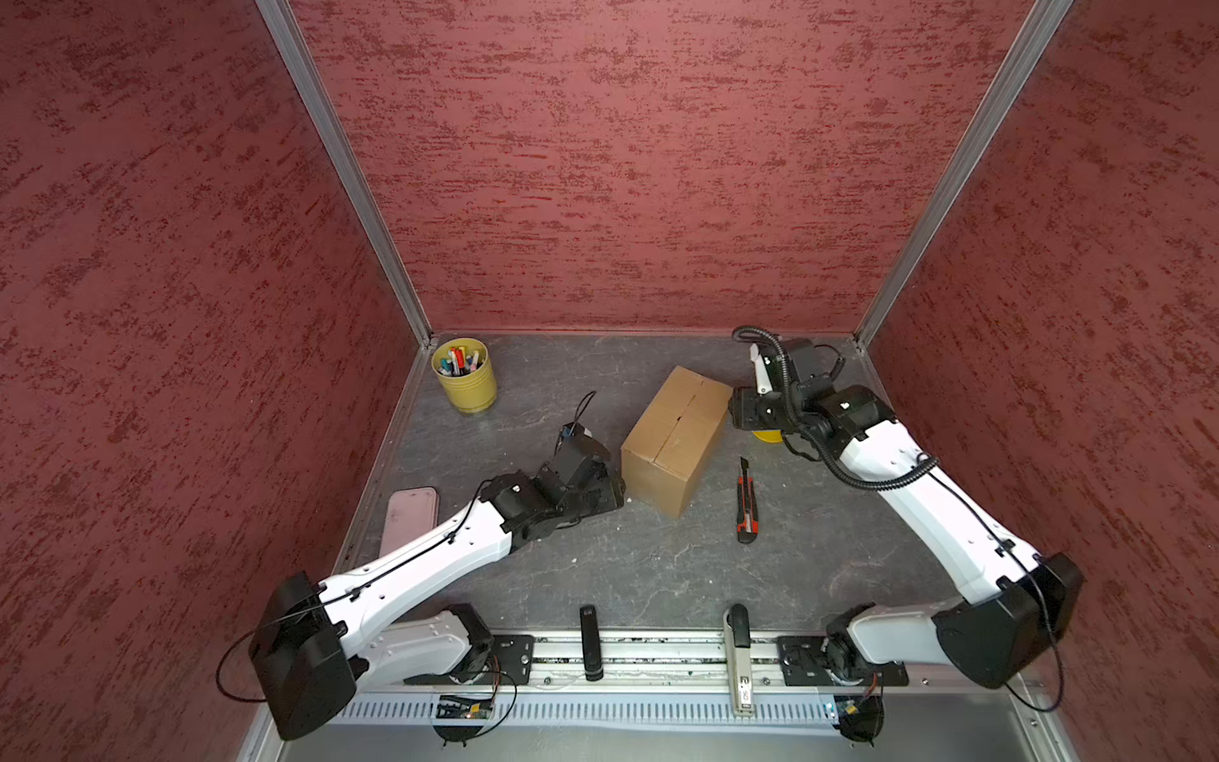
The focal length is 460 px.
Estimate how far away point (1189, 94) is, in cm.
55.1
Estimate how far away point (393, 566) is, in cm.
45.7
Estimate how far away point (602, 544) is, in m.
0.880
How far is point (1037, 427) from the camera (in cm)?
75.3
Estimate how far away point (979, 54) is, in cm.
77.2
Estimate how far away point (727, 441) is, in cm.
102.9
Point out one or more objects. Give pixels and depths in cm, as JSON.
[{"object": "grey black clamp handle", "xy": [736, 617], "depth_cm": 74.9}]
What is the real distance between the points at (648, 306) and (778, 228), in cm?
36.3
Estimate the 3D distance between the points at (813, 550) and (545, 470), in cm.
58.3
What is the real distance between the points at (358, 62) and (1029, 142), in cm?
113.9
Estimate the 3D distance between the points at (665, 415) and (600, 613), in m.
0.368
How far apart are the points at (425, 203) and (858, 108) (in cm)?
86.2
